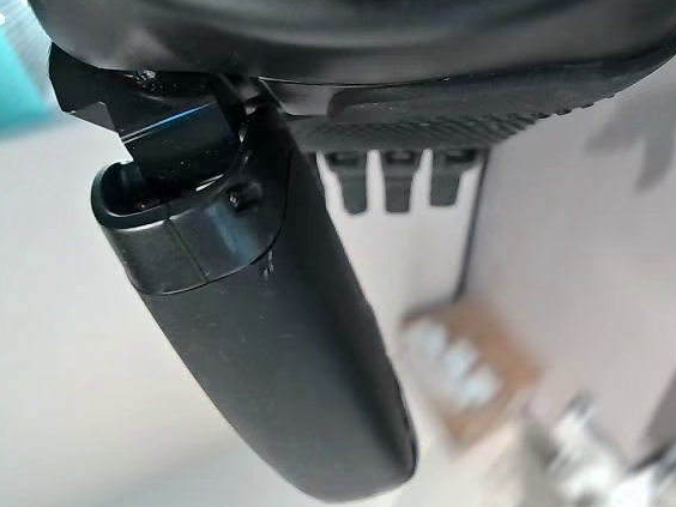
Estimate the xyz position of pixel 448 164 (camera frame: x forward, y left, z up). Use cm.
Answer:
(12.3, -3.7, 3.0)

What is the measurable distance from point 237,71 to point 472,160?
8.7 cm

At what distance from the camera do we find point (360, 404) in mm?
73

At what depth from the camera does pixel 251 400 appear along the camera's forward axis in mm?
68

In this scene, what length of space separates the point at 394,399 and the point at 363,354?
17 millimetres

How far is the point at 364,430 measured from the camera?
0.07 metres

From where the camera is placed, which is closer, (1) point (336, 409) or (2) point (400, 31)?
(2) point (400, 31)

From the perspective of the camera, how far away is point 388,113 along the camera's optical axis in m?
0.06

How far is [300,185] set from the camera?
0.207 ft

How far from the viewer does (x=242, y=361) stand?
0.06 m

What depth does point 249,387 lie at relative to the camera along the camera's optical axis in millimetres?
67

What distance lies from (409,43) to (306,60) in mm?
14

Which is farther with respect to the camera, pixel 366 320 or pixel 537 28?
pixel 366 320

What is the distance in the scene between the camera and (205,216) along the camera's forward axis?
5.3 cm

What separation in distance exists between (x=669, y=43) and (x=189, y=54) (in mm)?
69

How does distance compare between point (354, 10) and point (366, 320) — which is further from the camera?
point (366, 320)

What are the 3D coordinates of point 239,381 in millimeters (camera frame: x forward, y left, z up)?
(66, 18, -24)

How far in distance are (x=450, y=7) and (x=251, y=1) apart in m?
0.02

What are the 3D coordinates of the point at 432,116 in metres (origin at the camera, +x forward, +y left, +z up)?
(0.067, -0.017, 0.025)

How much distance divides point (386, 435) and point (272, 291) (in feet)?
0.15

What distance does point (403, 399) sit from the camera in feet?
0.29
